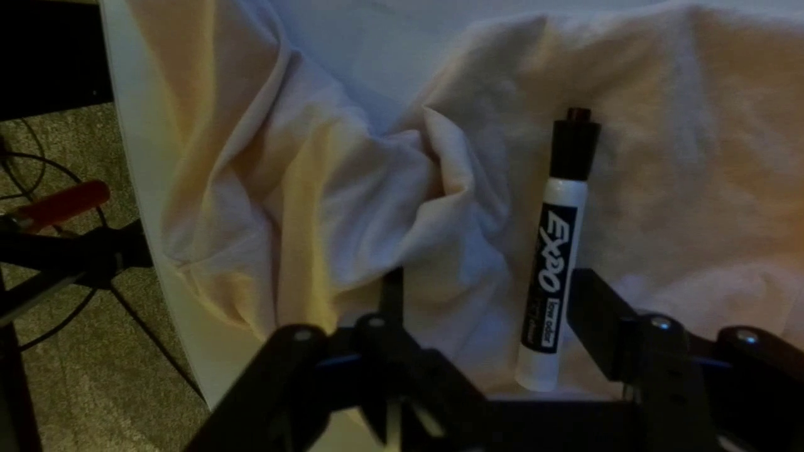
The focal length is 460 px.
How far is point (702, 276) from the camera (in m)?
0.206
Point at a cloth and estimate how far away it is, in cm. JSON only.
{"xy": [319, 201], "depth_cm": 16.1}
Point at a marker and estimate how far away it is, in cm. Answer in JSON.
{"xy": [576, 132], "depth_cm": 18.4}
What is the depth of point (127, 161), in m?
0.226
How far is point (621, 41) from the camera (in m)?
0.172
